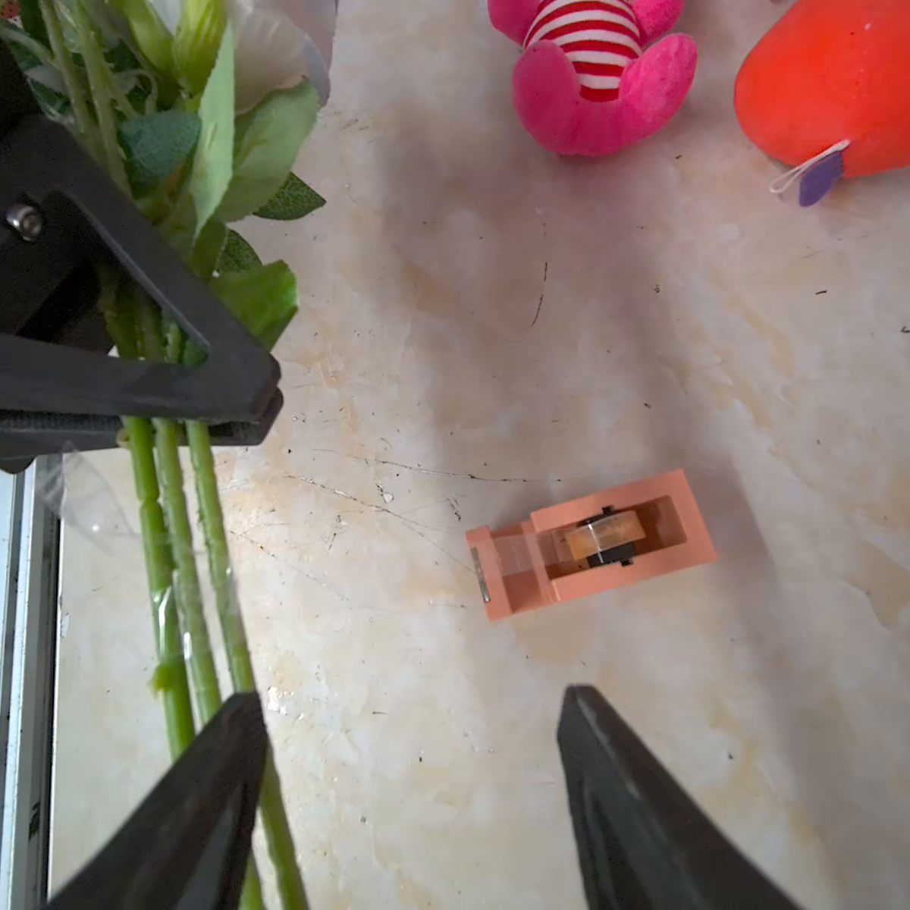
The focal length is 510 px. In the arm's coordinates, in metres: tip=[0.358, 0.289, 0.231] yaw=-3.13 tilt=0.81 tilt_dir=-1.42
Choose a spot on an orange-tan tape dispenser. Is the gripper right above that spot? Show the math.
Orange-tan tape dispenser: pixel (589, 543)
Where the gripper would land: (462, 672)
Error right in the picture: about 0.068 m
Error up in the picture: about 0.060 m
Picture right, in the arm's axes = (cos(yaw), sin(yaw)) = (cos(-3.13), sin(-3.13)) = (-1.000, -0.012)
Picture up, in the arm's axes = (-sin(yaw), cos(yaw)) = (0.012, -1.000)
Move = error right * picture right + error up * picture up = 0.068 * (-1.000, -0.012) + 0.060 * (0.012, -1.000) = (-0.067, -0.061) m
New position = tip + move = (0.358, 0.289) + (-0.067, -0.061) = (0.291, 0.228) m
Distance to move = sqrt((-0.067)^2 + (-0.061)^2) = 0.091 m
Lined up (within 0.02 m)? 0.091 >= 0.02, so no
